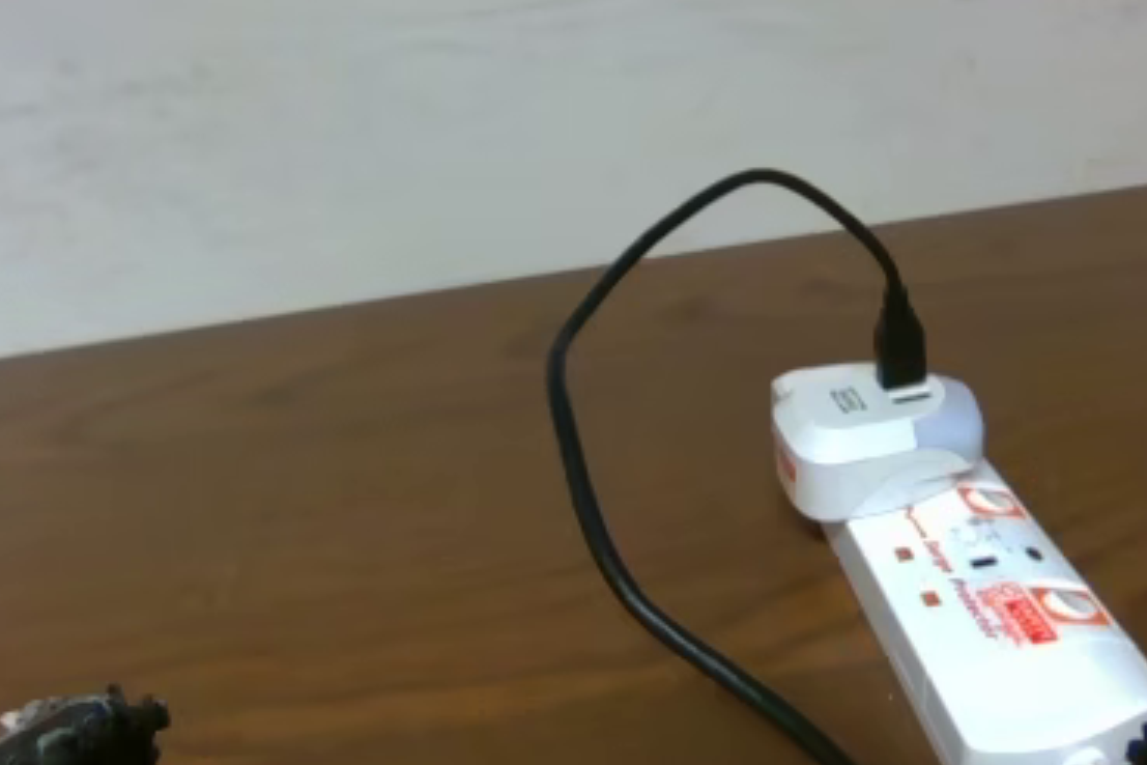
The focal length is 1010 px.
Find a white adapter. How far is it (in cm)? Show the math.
Location: (878, 446)
Endpoints: (779, 448), (984, 429)
Size in pixels = √((984 − 779)² + (448 − 429)²) = 206 px
Actual size ≈ 7.0 cm
Depth = focal length × actual size ÷ size in pixels = 1010 × 7.0 ÷ 206 = 34.3 cm
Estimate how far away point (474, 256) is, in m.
0.610
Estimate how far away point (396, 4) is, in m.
0.533
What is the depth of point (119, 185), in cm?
55.7
